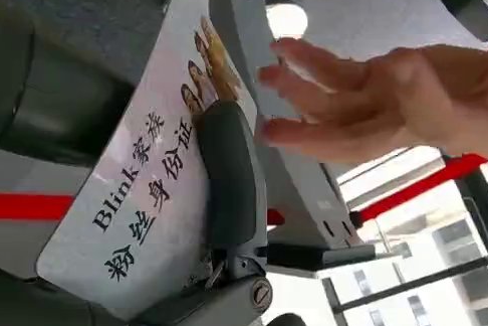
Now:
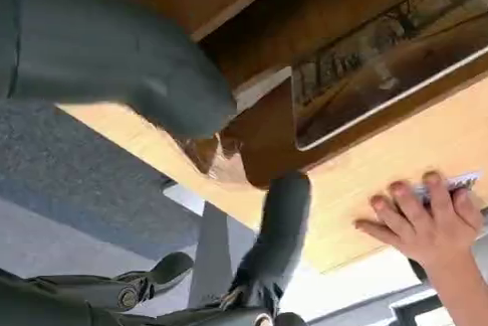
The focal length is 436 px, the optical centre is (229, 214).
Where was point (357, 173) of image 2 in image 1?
out of view
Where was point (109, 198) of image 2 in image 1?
[110, 31]
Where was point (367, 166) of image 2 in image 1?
out of view
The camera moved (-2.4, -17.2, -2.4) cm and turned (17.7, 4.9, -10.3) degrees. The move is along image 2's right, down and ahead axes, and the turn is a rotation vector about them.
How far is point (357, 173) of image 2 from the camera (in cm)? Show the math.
Match in image 1: out of view, so can't triangulate
Depth by eye ≈ 42.9 cm
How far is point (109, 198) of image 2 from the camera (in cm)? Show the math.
Match in image 1: (110, 31)
Lens distortion: small
Without the rotation = (110, 31) rotated by (-17.7, -4.9, 10.3) degrees = (102, 152)
Shift in y = 152 - 198 = -46 px
Pixels from centre = 152 - 214 = -62 px
Depth = (focal length * move down - pixels from centre * move ahead) / shift = (436 * (-17.2) - (-62) * (-2.4)) / (-46) = (-7499.2 - 148.8) / (-46) = -7648 / (-46) = 166.3 cm
